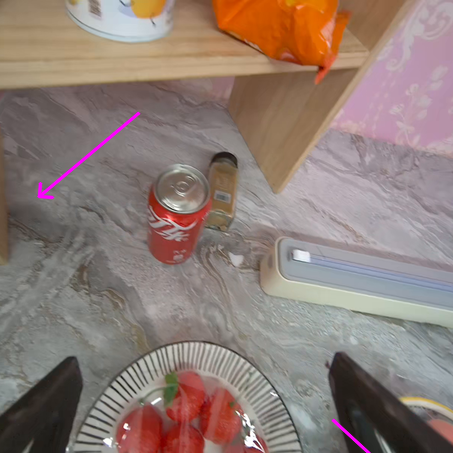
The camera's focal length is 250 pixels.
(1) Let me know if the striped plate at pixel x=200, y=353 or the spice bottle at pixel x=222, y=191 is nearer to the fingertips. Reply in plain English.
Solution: When the striped plate at pixel x=200, y=353 and the spice bottle at pixel x=222, y=191 are compared by distance to the fingertips, the closer is the striped plate.
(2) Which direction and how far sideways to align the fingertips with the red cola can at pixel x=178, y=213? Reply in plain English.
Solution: The side offset from the fingertips to the red cola can at pixel x=178, y=213 works out to 2.6 cm to the left.
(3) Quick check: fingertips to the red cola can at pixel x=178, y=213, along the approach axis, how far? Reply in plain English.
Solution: Ignoring sideways offset, the red cola can at pixel x=178, y=213 is ahead of the fingertips along the tool axis by 15.1 cm.
